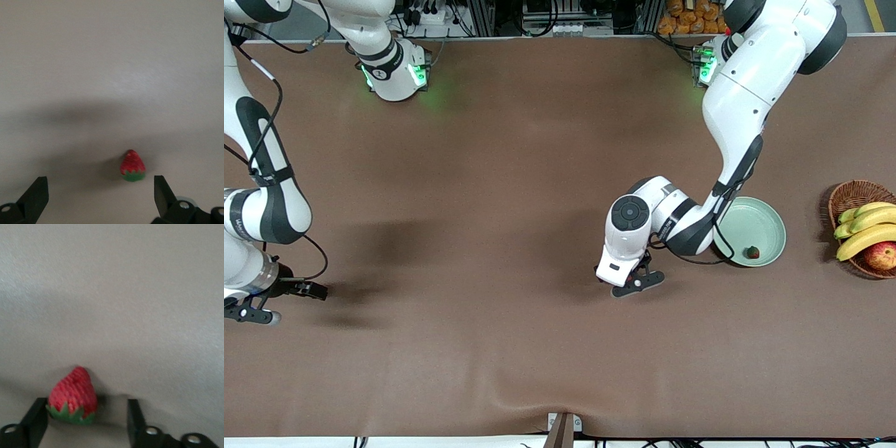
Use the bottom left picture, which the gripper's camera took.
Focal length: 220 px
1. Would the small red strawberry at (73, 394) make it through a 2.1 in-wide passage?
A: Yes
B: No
A
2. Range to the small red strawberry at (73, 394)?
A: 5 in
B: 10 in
A
